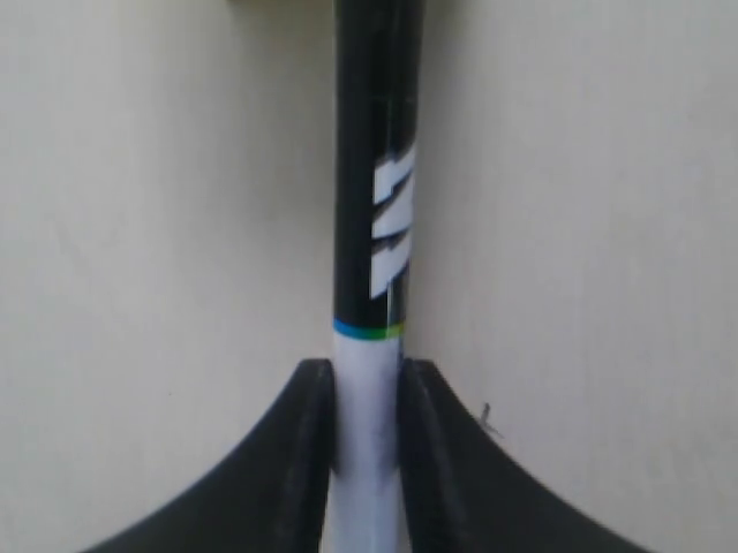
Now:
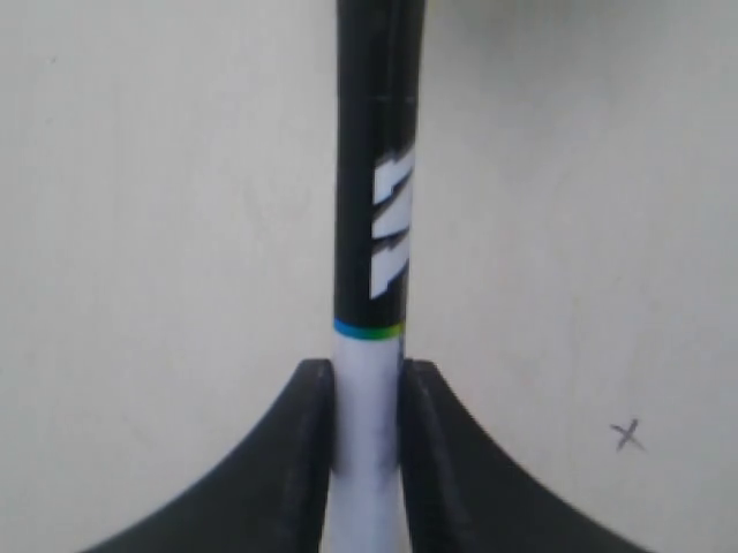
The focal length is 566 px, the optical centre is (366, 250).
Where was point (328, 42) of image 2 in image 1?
[102, 46]
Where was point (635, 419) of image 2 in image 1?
[491, 398]
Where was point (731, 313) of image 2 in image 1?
[558, 262]
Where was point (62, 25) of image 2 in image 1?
out of view
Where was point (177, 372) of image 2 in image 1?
[27, 443]
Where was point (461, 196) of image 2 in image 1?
[270, 188]
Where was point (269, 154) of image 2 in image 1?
[69, 181]
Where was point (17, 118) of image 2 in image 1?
out of view
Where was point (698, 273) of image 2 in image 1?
[515, 225]
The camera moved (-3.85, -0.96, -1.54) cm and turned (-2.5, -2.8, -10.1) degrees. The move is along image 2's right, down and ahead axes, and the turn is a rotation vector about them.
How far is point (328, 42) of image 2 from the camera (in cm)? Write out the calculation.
Match in image 1: (102, 46)
Lens distortion: small
With the camera's turn undone = (102, 46) rotated by (2.5, 2.8, 10.1) degrees = (172, -19)
Shift in x = 172 - 328 = -156 px
Pixels from centre = 172 - 366 = -194 px
Depth = (focal length * move right - pixels from centre * move ahead) / shift = (566 * (-3.85) - (-194) * (-1.54)) / (-156) = (-2179.1 - 298.76) / (-156) = -2477.86 / (-156) = 15.9 cm
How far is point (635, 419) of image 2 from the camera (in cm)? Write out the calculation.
Match in image 1: (491, 398)
Lens distortion: small
With the camera's turn undone = (491, 398) rotated by (2.5, 2.8, 10.1) degrees = (493, 395)
Shift in x = 493 - 635 = -142 px
Pixels from centre = 493 - 366 = 127 px
Depth = (focal length * move right - pixels from centre * move ahead) / shift = (566 * (-3.85) - 127 * (-1.54)) / (-142) = (-2179.1 - (-195.58)) / (-142) = -1983.52 / (-142) = 14.0 cm
